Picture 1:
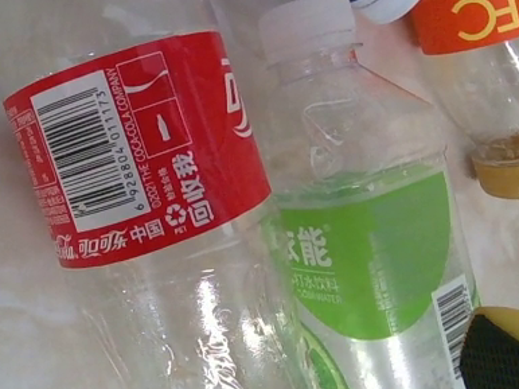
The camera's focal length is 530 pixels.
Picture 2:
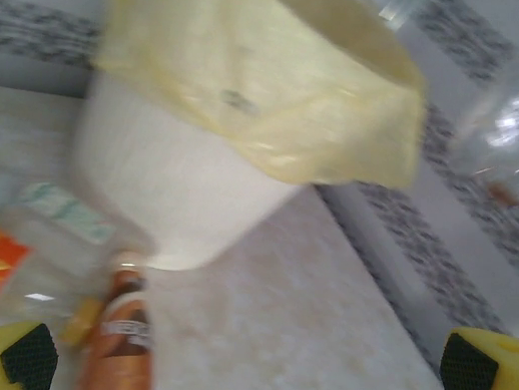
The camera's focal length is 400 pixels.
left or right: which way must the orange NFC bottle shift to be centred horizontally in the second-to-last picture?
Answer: Left
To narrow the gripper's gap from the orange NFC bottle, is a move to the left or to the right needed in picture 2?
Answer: Left
